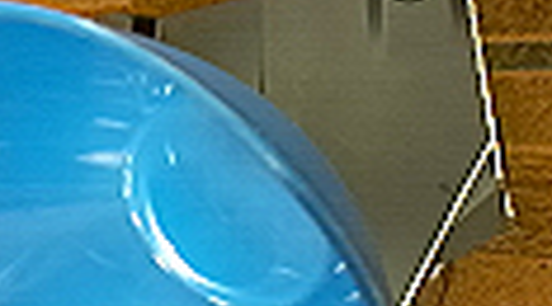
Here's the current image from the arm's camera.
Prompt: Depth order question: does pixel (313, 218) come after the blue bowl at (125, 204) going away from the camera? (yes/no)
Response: no

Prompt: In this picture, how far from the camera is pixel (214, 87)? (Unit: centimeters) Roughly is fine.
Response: 11

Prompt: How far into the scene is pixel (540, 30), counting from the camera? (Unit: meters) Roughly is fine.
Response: 0.66

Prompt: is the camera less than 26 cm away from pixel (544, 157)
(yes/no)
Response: no

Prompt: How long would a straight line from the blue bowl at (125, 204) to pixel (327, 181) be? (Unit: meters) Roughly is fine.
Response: 0.11

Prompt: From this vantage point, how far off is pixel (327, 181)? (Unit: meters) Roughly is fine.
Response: 0.11

